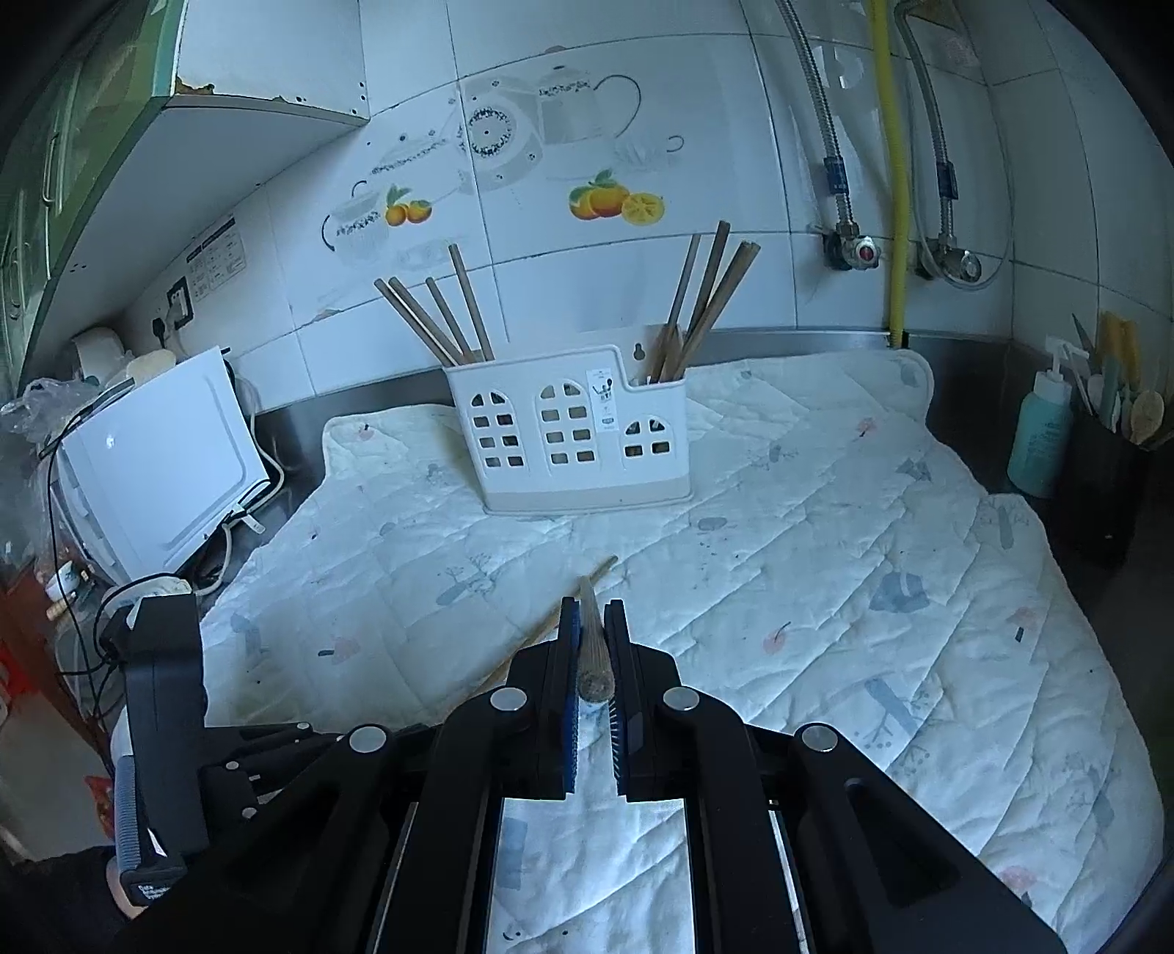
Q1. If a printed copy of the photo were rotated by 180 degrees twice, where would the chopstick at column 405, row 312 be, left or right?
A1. left

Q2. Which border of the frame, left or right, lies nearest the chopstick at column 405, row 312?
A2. left

